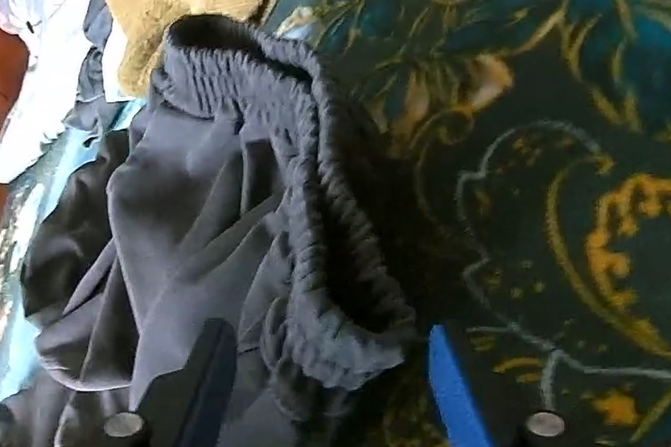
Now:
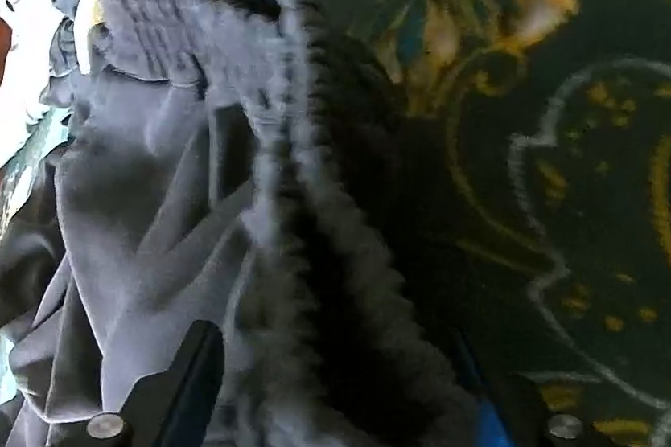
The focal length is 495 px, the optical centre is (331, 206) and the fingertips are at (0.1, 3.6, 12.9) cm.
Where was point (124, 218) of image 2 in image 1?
[168, 219]
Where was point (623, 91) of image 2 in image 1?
[535, 142]
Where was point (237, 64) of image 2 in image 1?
[269, 111]
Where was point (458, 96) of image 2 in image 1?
[426, 143]
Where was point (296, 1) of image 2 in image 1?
[321, 72]
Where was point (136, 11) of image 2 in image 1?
[196, 64]
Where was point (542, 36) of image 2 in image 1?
[486, 103]
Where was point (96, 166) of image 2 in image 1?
[145, 179]
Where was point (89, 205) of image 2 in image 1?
[136, 209]
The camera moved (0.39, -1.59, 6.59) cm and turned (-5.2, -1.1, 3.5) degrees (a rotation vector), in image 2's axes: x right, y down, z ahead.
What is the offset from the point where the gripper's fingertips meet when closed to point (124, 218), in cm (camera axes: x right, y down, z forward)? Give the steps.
Same point in image 1: (168, 219)
Lens distortion: too large to triangulate
Estimated depth: about 19.1 cm
Right of the camera: about -8.5 cm
Down from the camera: about 0.5 cm
From the fingertips = (right, down, depth) - fingertips = (-8.5, 0.5, 19.1) - (0.1, 3.6, 12.9) = (-8.6, -3.1, 6.2) cm
Would closing now pinch that exact spot? no
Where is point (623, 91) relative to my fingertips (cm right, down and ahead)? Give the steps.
Same point in image 1: (535, 142)
Lens distortion: too large to triangulate
Estimated depth: about 11.3 cm
Right of the camera: about 7.8 cm
Down from the camera: about -3.1 cm
From the fingertips = (right, down, depth) - fingertips = (7.8, -3.1, 11.3) - (0.1, 3.6, 12.9) = (7.7, -6.7, -1.6) cm
Would closing now pinch that exact spot? no
